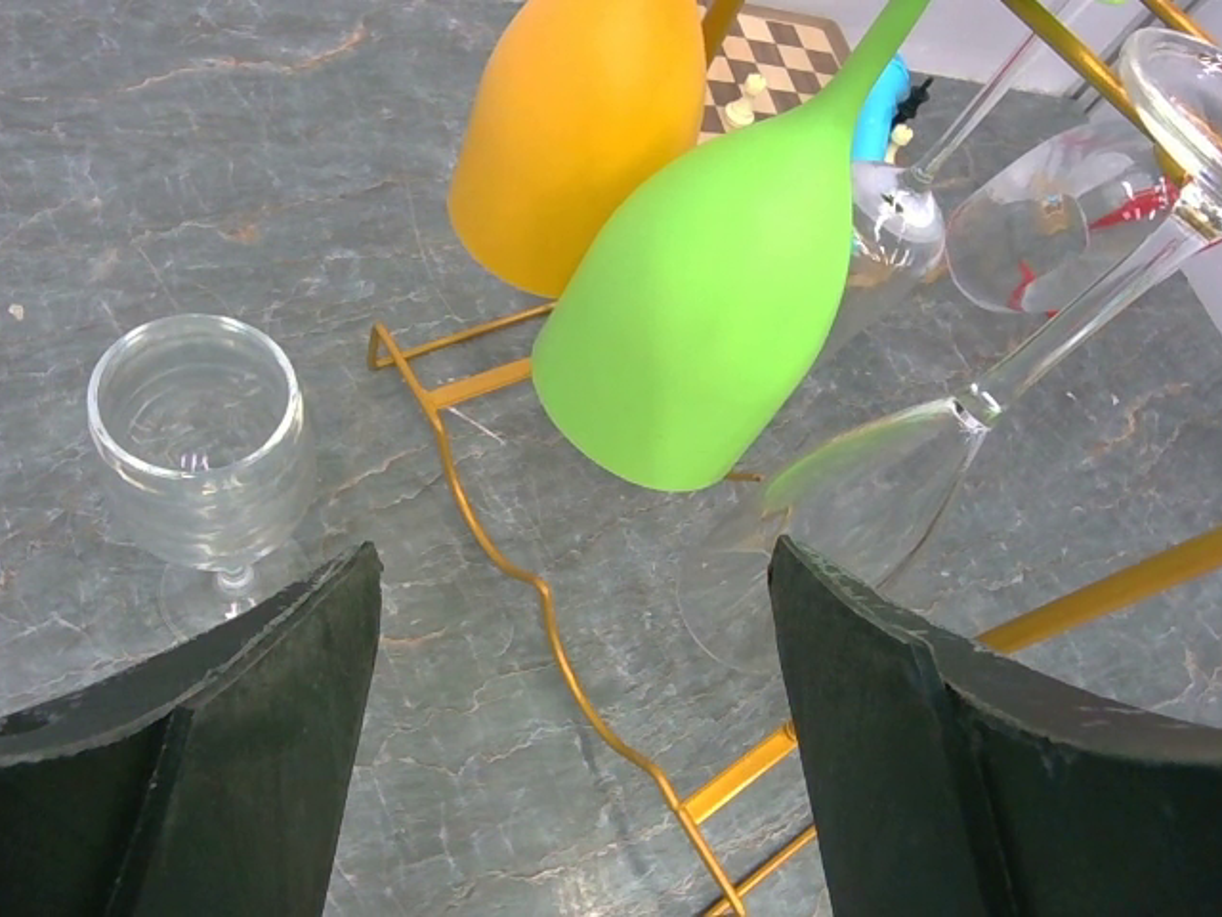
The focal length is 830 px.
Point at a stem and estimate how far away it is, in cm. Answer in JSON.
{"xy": [1196, 224], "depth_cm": 15.2}
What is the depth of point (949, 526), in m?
0.553
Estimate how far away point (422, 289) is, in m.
0.513
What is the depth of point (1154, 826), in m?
0.051
